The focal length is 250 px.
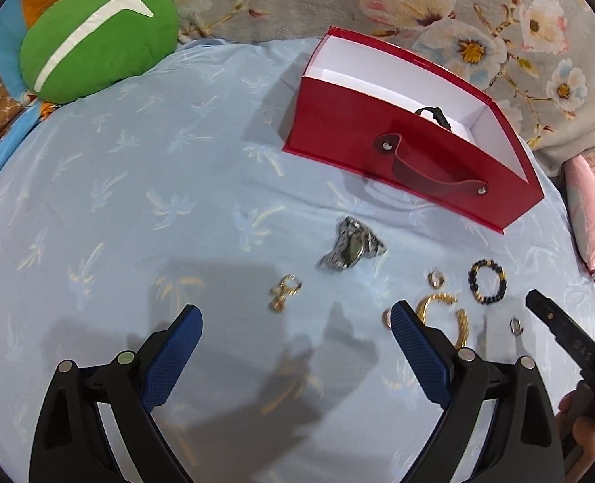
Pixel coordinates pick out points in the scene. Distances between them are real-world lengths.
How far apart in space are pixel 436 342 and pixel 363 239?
0.127 m

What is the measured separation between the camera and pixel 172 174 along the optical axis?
0.700ft

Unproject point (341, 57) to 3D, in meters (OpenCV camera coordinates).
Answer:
(0.076, -0.315, 0.337)

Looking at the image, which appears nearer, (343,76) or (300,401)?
(300,401)

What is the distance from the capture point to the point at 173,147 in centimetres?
23.2

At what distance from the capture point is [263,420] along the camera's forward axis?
0.420 feet

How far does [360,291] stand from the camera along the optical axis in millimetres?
188

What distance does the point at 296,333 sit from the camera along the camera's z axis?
16.3 centimetres

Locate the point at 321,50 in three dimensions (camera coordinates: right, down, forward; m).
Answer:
(0.035, -0.267, 0.272)

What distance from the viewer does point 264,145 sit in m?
0.256

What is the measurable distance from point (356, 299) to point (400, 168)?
0.395 ft

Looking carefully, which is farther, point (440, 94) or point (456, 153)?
point (440, 94)

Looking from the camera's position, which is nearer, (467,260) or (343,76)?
(467,260)

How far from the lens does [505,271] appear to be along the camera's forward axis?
233 mm

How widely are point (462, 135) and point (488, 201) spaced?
204 mm

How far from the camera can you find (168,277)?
0.540 ft

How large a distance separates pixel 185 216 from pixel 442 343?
7.79 inches

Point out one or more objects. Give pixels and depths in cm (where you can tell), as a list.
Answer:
- black watch (436, 115)
- pink pillow (589, 222)
- silver watch (349, 248): 19.2 cm
- floral blanket (497, 20)
- red box (375, 149): 23.0 cm
- green cushion (97, 40)
